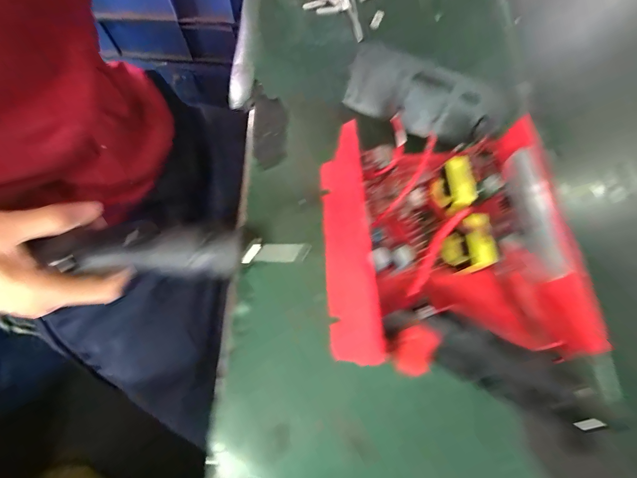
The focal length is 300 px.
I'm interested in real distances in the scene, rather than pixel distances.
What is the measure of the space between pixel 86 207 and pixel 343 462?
0.262 meters

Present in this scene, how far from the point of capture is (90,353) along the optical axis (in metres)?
0.360

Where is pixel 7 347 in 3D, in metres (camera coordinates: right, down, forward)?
(-0.796, 0.279, 0.768)

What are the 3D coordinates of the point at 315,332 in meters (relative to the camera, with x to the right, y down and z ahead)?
(-0.002, 0.071, 0.229)

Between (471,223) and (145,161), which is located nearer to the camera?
(471,223)

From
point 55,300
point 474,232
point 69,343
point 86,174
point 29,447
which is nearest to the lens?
point 474,232

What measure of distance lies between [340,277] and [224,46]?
2.545 ft

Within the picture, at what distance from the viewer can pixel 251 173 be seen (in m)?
0.272

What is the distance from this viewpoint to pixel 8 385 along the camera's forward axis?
74.7 centimetres

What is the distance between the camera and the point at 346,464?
0.196 m

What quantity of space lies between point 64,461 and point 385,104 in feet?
3.594

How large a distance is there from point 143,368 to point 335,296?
298 mm

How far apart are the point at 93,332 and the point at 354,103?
386 millimetres

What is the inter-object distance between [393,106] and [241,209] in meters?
0.163

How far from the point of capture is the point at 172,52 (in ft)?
2.380

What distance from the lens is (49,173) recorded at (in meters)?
0.258

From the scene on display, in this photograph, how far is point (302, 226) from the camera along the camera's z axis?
25.7 centimetres

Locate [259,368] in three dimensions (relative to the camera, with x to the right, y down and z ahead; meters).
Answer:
(-0.043, 0.094, 0.218)

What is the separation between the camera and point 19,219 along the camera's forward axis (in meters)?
0.204

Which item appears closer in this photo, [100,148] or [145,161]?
[100,148]

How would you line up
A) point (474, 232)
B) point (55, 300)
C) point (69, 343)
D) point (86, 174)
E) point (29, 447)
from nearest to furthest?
1. point (474, 232)
2. point (55, 300)
3. point (86, 174)
4. point (69, 343)
5. point (29, 447)

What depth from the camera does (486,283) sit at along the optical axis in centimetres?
21.9

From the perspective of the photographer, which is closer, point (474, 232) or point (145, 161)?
point (474, 232)
